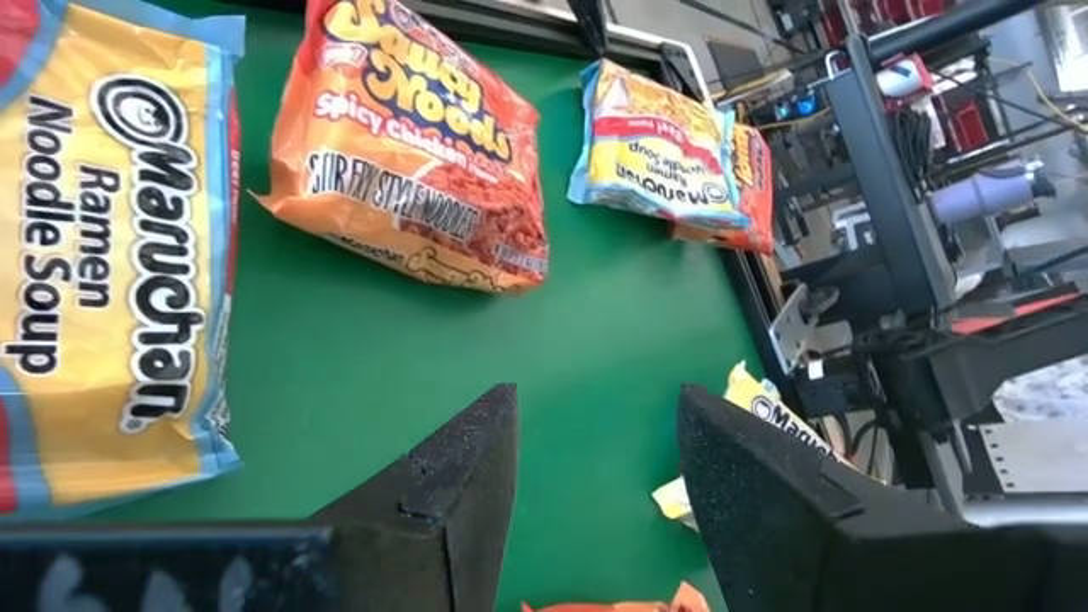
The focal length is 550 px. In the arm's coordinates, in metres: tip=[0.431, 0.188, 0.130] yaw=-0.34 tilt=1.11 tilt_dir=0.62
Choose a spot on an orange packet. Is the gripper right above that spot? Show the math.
Orange packet: pixel (408, 145)
Spot straight below the gripper: (297, 481)
Error right in the image ≈ -0.005 m (as if seen from straight overhead; perspective puts the point's pixel right of the landing spot)
Error up in the image ≈ 0.116 m
Image right, in the arm's axes = (cos(yaw), sin(yaw)) = (cos(-0.34), sin(-0.34)) = (0.943, -0.333)
Image up, in the arm's axes = (-sin(yaw), cos(yaw)) = (0.333, 0.943)
Move = error right · image right + error up · image up = -0.005 · (0.943, -0.333) + 0.116 · (0.333, 0.943) = (0.034, 0.111) m
Target = tip + move = (0.431, 0.188) + (0.034, 0.111) = (0.465, 0.299) m
Distance to move = √(0.034² + 0.111²) = 0.116 m
Lined up (within 0.02 m)? 0.116 ≥ 0.02, so no
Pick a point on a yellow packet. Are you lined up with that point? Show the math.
Yellow packet: pixel (102, 291)
Spot straight below the gripper: (297, 481)
Error right in the image ≈ -0.071 m
Error up in the image ≈ 0.032 m
Image right, in the arm's axes = (cos(yaw), sin(yaw)) = (cos(-0.34), sin(-0.34)) = (0.943, -0.333)
Image up, in the arm's axes = (-sin(yaw), cos(yaw)) = (0.333, 0.943)
Move = error right · image right + error up · image up = -0.071 · (0.943, -0.333) + 0.032 · (0.333, 0.943) = (-0.056, 0.054) m
Target = tip + move = (0.431, 0.188) + (-0.056, 0.054) = (0.375, 0.242) m
Distance to move = √((-0.056)² + 0.054²) = 0.078 m
Lined up (within 0.02 m)? 0.078 ≥ 0.02, so no
